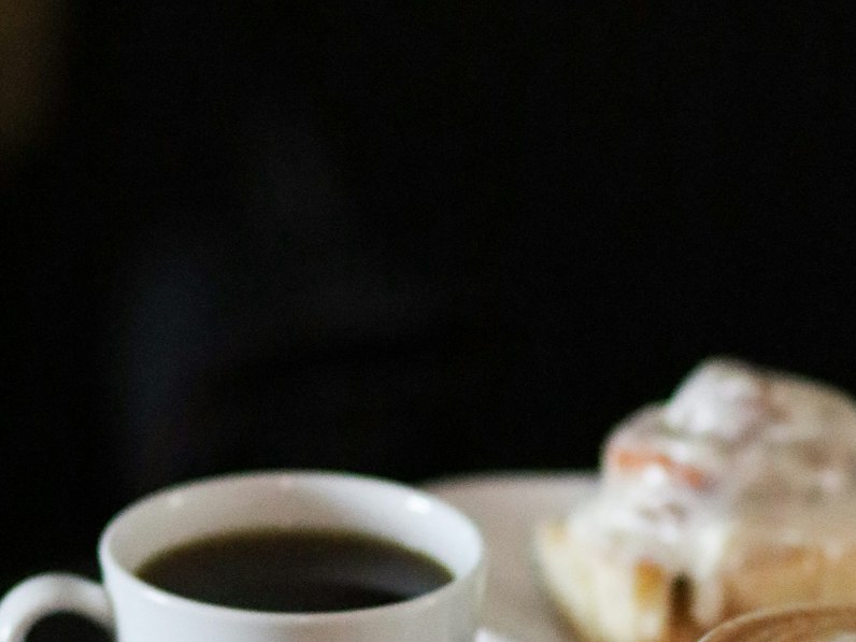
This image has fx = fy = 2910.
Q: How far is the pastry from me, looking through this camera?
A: 82.0 cm.
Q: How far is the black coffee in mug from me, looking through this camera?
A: 74.0 cm.
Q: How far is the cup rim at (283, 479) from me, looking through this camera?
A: 76.3 cm.
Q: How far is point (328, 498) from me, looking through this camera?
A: 76.3 cm.
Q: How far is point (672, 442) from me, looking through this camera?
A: 84.0 cm.
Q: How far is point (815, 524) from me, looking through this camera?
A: 82.1 cm.
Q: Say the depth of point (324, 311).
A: 116.7 cm.
